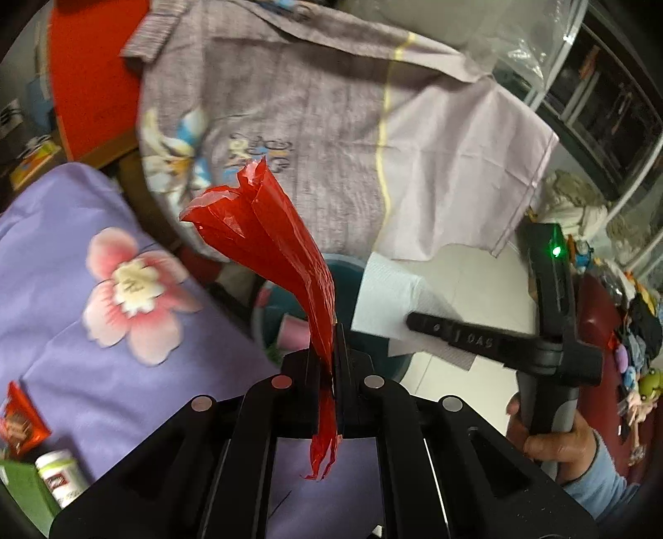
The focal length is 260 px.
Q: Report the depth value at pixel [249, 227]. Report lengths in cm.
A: 7.0cm
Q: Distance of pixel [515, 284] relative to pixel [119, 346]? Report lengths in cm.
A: 168.7cm
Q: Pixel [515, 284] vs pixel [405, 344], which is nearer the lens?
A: Pixel [405, 344]
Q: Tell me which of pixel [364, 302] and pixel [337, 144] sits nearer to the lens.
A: Pixel [364, 302]
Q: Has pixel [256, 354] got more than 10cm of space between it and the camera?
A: Yep
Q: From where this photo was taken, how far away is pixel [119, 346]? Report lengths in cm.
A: 18.1cm
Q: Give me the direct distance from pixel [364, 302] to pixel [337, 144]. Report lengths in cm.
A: 33.0cm
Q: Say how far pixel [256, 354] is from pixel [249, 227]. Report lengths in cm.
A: 20.8cm
